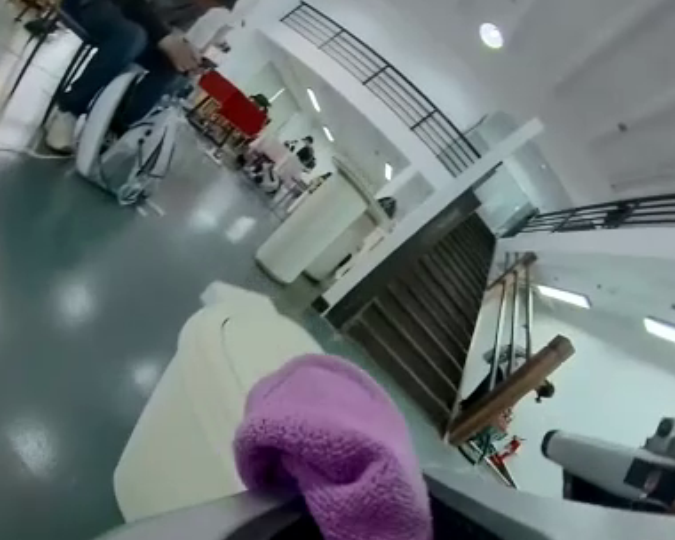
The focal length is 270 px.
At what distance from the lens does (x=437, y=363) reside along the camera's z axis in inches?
88.23

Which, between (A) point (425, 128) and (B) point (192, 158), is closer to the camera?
(B) point (192, 158)

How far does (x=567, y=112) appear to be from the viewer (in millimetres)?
4538

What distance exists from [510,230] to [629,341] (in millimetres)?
3564

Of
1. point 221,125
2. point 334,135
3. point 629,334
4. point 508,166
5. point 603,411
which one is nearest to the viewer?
point 603,411

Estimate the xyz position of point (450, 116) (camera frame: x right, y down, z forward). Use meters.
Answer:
(2.419, -3.669, 5.711)

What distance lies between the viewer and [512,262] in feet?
13.356

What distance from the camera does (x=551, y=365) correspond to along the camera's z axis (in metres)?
1.526

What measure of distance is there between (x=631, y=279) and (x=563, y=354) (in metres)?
1.575

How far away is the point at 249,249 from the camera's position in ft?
5.935

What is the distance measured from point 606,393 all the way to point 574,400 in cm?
38.9

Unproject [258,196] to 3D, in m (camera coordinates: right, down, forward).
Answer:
(-0.985, -0.931, 3.435)

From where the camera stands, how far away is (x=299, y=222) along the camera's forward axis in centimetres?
161.3

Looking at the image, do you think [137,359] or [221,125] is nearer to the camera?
[137,359]

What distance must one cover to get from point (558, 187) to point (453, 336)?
17.282 ft

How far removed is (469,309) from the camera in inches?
121.72

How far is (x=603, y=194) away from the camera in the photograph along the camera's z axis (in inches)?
179.92

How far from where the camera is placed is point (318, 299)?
72.09 inches

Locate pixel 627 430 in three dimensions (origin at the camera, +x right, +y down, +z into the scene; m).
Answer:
(2.663, 1.334, 1.283)

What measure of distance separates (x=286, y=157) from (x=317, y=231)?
3.198 metres

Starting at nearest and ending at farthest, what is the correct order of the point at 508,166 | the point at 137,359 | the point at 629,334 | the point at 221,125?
the point at 137,359
the point at 629,334
the point at 221,125
the point at 508,166

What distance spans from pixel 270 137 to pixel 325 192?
3458mm
